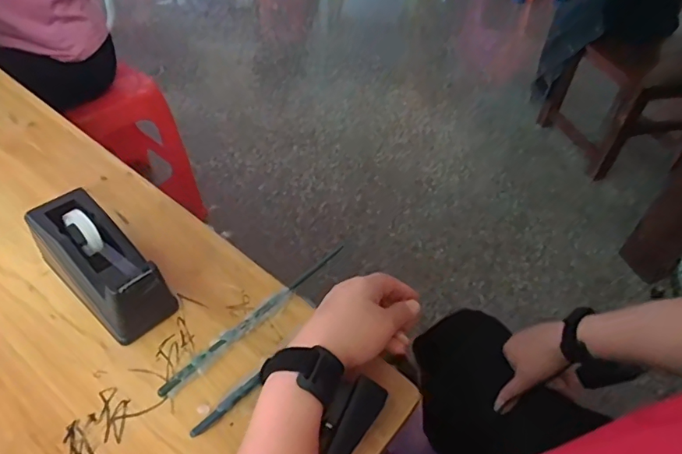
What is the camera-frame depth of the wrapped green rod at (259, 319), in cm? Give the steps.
Edges: (158, 395), (342, 248)
Real size across the line of sight ~ 22.6 cm
Size in pixels = sqrt((342 - 158)**2 + (395 - 248)**2) = 236 px
Focal length ~ 490 px
Distance from the camera = focal length * real size / size in pixels = 490 * 22.6 / 236 = 46.9 cm
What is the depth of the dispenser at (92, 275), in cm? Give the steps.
Edges: (45, 202), (156, 325)
Real size across the line of sight ~ 15.6 cm
Size in pixels = sqrt((156 - 45)**2 + (325 - 202)**2) = 166 px
Distance from the camera = focal length * real size / size in pixels = 490 * 15.6 / 166 = 46.0 cm
